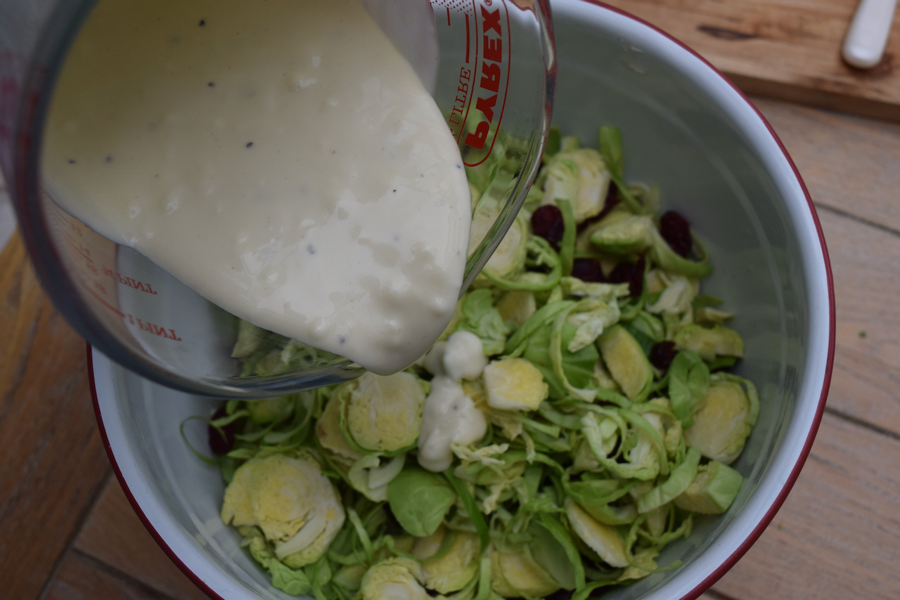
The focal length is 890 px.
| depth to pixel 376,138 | 22.6 centimeters |
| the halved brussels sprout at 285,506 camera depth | 27.3 centimeters |
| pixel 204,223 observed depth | 21.7 centimeters |
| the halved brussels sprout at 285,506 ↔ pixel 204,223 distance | 10.0 centimeters |
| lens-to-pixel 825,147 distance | 32.6 centimeters |
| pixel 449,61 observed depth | 24.4 centimeters |
